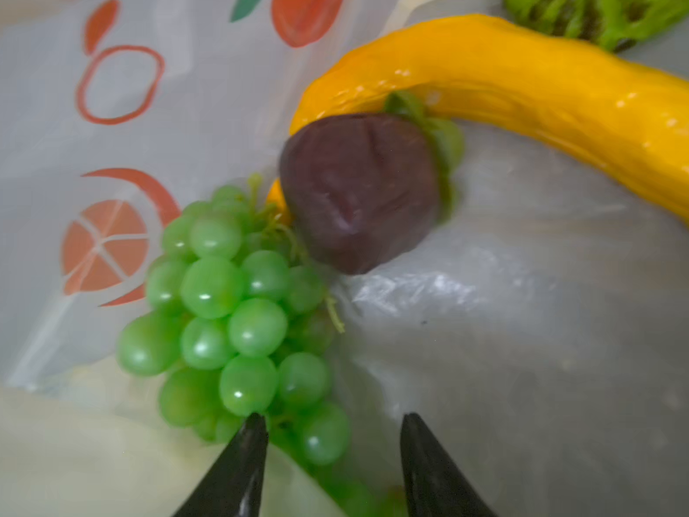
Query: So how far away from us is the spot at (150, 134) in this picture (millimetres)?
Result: 197 millimetres.
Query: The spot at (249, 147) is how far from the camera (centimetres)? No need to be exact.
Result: 17 centimetres.
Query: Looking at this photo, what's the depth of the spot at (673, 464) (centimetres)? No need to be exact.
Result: 10 centimetres.
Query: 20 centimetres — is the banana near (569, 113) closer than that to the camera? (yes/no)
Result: Yes.
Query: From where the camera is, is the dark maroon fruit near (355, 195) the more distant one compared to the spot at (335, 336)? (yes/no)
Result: No.
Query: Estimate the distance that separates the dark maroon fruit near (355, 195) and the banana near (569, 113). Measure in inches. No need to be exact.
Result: 3 inches.
